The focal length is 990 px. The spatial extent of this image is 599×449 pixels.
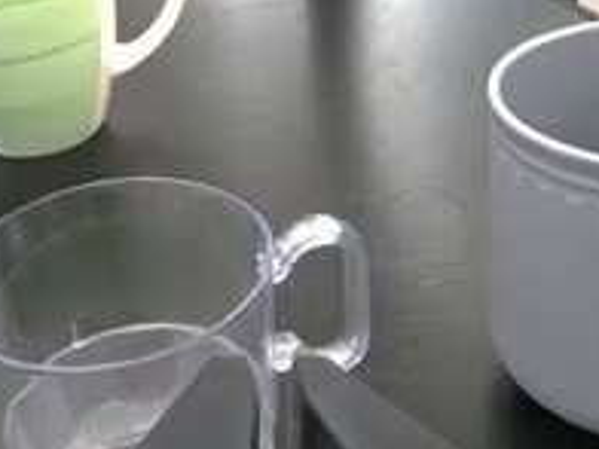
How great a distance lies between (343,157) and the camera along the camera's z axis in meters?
0.402

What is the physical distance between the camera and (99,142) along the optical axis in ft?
1.418

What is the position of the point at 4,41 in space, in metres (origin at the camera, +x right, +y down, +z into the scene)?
(-0.120, -0.074, 0.389)

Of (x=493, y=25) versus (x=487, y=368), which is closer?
(x=487, y=368)

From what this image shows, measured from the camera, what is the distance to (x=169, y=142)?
426 millimetres

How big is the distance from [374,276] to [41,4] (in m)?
0.173

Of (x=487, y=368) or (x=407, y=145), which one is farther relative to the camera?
(x=407, y=145)

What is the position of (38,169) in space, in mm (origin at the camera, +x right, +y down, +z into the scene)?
(-114, -24, 422)

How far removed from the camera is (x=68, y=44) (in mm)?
404

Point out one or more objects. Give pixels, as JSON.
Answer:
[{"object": "glass cup", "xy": [111, 337]}]

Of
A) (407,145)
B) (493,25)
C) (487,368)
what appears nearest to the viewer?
(487,368)

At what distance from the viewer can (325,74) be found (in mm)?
470

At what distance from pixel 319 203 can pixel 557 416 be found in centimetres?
13.2

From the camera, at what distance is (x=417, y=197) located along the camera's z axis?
0.372 metres

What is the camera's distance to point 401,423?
3.49 inches

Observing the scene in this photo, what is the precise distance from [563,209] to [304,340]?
3.96 inches

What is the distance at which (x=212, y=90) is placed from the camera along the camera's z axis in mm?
467

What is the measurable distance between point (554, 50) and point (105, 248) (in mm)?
137
